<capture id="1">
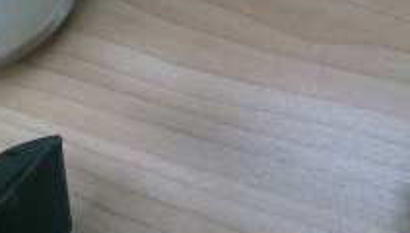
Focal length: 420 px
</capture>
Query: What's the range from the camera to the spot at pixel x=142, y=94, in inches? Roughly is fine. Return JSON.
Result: {"estimate_in": 6}
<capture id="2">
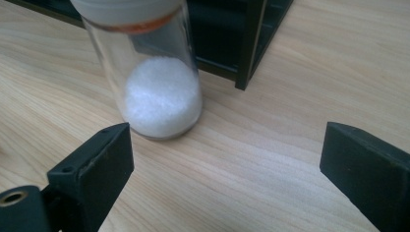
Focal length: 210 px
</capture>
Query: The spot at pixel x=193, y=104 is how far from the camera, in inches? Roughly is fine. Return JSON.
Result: {"estimate_in": 7}
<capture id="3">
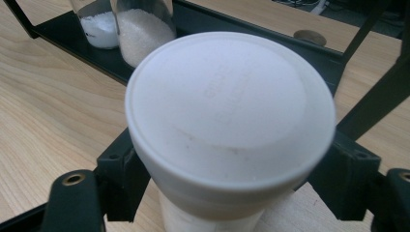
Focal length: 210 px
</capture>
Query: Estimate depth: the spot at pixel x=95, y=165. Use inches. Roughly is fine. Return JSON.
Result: {"estimate_in": 8}
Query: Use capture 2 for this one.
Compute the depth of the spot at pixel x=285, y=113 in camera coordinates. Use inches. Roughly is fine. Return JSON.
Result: {"estimate_in": 8}
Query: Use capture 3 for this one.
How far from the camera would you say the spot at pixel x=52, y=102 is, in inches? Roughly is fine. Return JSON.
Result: {"estimate_in": 9}
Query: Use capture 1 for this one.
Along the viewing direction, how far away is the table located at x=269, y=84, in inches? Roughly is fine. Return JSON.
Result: {"estimate_in": 6}
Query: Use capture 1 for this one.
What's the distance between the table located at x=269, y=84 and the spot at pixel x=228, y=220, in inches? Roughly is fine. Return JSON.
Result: {"estimate_in": 2}
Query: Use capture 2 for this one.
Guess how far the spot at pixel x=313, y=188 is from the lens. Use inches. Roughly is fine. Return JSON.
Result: {"estimate_in": 7}
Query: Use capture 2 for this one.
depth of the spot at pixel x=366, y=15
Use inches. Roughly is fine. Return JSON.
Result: {"estimate_in": 12}
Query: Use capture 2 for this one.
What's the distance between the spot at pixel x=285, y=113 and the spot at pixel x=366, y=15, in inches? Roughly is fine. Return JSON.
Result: {"estimate_in": 9}
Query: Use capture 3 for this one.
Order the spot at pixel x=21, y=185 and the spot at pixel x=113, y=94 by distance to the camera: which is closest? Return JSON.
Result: {"estimate": "spot at pixel x=21, y=185"}
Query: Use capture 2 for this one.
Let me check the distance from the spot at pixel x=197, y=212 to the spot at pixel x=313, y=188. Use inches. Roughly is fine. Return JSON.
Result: {"estimate_in": 4}
